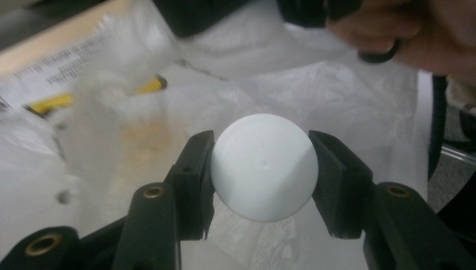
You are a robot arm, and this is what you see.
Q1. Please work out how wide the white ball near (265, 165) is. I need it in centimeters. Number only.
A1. 3.4

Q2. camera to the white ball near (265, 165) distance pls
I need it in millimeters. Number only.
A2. 77

